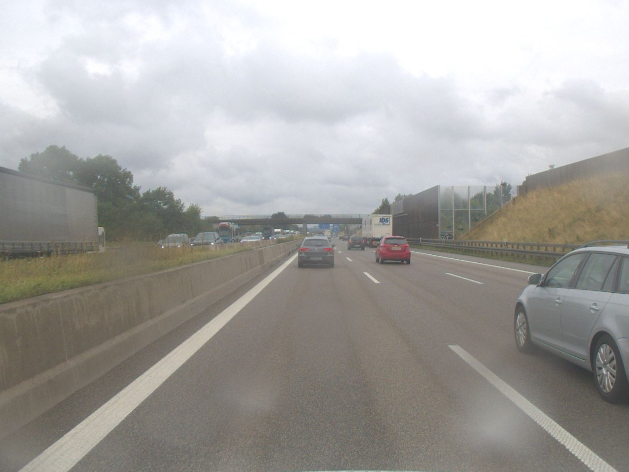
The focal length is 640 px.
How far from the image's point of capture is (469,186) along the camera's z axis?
77841 millimetres

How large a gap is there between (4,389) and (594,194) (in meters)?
53.5

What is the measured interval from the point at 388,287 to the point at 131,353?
1199cm

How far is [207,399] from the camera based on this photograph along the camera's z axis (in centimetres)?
607

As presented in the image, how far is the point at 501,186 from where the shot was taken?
255ft

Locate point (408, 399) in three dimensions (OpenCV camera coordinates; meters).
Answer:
(0.89, 1.47, 6.06)

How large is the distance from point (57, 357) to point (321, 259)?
2306 cm

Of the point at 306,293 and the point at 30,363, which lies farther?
the point at 306,293

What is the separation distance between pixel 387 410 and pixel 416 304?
895cm

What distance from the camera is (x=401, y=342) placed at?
9352 millimetres

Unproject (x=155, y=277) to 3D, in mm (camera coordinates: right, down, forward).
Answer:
(-2408, 593, 9838)

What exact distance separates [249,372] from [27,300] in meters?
2.46

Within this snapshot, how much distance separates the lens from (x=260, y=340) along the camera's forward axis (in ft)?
31.1

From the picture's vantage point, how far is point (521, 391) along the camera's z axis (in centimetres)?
639

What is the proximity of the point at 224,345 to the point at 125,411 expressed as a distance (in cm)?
344

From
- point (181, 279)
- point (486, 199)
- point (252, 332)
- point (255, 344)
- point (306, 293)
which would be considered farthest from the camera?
point (486, 199)

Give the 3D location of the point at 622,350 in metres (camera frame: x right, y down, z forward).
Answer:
(2.78, 0.98, 5.72)

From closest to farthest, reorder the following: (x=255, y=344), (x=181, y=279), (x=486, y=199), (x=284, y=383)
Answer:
(x=284, y=383), (x=255, y=344), (x=181, y=279), (x=486, y=199)

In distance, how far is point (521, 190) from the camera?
7786cm

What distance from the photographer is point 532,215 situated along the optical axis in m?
61.3

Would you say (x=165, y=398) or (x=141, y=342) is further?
(x=141, y=342)

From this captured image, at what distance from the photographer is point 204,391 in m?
6.40

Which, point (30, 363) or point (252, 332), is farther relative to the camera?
point (252, 332)
